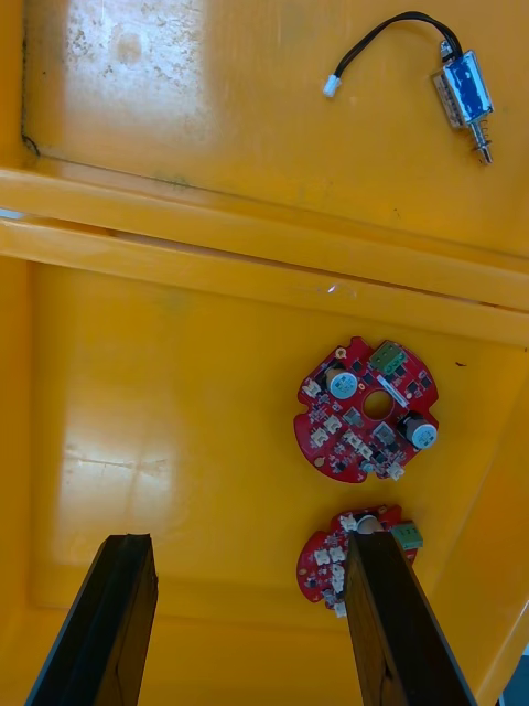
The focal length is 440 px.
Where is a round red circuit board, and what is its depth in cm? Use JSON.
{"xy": [335, 430], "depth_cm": 26.0}
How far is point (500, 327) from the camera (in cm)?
18.8
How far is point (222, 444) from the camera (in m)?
0.277
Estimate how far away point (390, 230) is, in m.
0.235
